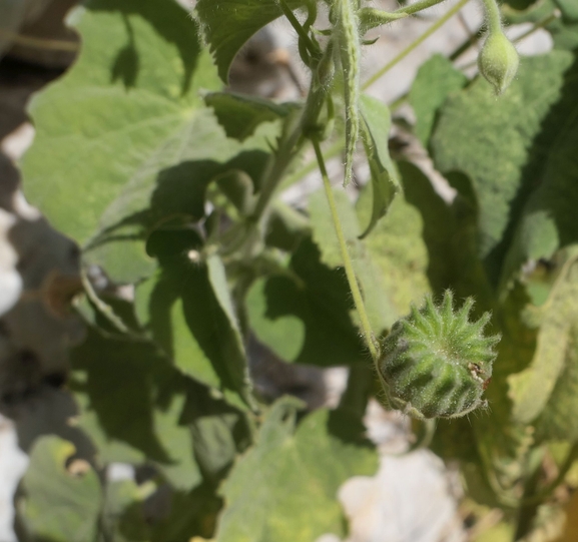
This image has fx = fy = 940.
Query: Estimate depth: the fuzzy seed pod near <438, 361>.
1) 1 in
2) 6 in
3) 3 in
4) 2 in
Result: 2)
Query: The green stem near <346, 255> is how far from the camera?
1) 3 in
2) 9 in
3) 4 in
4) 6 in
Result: 4)
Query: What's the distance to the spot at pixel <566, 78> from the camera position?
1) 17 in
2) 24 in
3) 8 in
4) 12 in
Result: 3)
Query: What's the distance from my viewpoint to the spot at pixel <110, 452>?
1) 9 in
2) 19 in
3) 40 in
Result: 1)
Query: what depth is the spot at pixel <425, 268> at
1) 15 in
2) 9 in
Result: 2)
